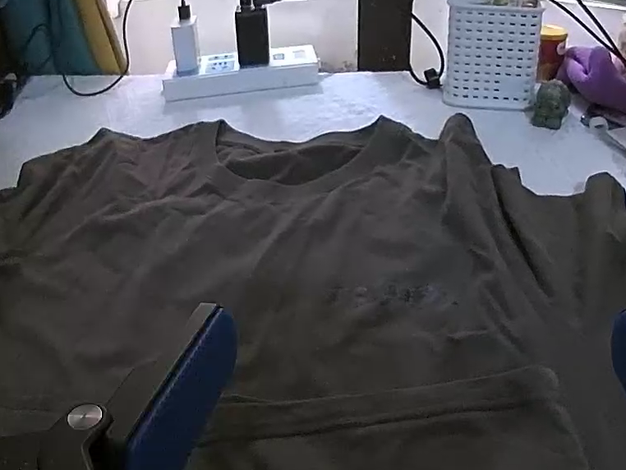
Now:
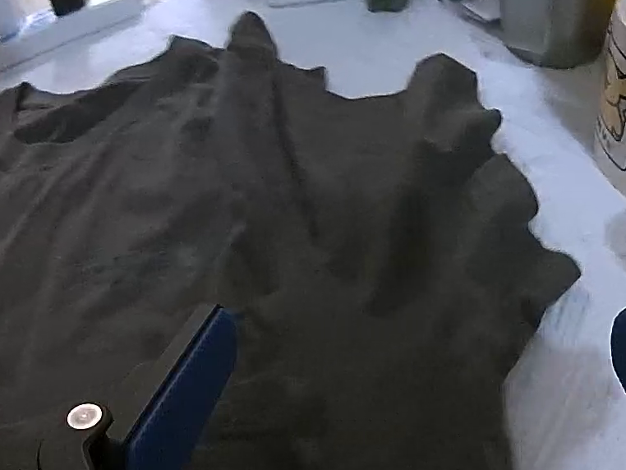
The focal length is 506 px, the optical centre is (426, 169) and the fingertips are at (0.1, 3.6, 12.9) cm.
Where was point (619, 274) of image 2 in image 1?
out of view
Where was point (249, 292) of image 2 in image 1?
[498, 317]
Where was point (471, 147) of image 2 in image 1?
out of view
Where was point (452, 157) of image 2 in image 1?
[622, 245]
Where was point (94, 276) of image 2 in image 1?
[357, 297]
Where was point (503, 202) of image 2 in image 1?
out of view
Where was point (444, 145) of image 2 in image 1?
[618, 237]
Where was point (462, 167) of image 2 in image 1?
out of view
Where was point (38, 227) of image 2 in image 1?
[285, 251]
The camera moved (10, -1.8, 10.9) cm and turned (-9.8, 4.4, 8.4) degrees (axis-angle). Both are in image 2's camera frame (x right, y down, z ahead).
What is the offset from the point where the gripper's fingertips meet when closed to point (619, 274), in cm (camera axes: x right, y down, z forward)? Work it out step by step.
Match in image 1: out of view, so can't triangulate
Depth ≈ 19.7 cm
Right of the camera ≈ 8.1 cm
Down from the camera ≈ 4.3 cm
Offset = (right, down, depth) − fingertips = (8.1, 4.3, 19.7) − (0.1, 3.6, 12.9) = (8.0, 0.7, 6.8) cm
Would the fingertips close on that exact spot? no
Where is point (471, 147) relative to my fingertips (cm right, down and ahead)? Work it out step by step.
Match in image 1: out of view, so can't triangulate
Depth ≈ 23.8 cm
Right of the camera = (x − centre x) × depth ÷ focal length = (471 − 426) × 23.8 ÷ 506 = 2.1 cm
Down from the camera = (y − centre y) × depth ÷ focal length = (147 − 169) × 23.8 ÷ 506 = -1.0 cm
Offset = (right, down, depth) − fingertips = (2.1, -1.0, 23.8) − (0.1, 3.6, 12.9) = (2.0, -4.6, 10.9) cm
Would the fingertips close on that exact spot? no
